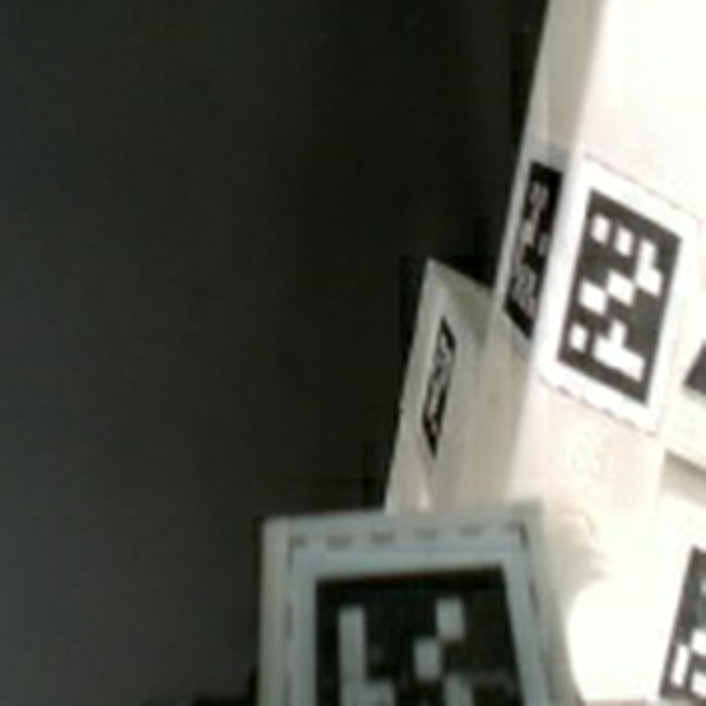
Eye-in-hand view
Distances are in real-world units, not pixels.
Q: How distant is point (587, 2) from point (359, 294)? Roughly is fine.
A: Straight line: 11 centimeters.
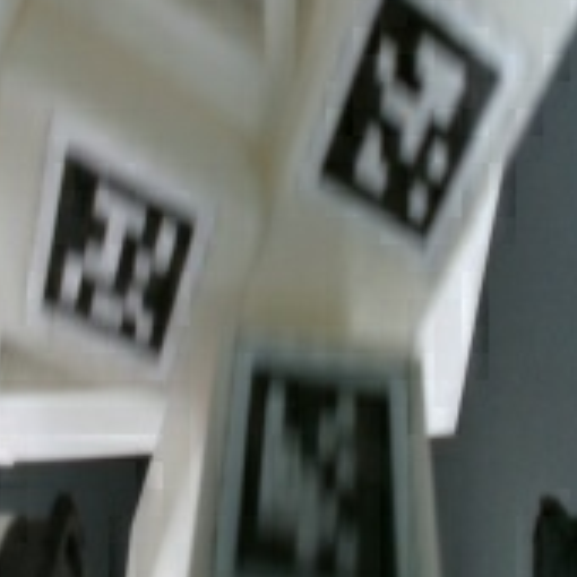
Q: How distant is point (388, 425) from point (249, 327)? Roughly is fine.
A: Straight line: 3 centimeters.
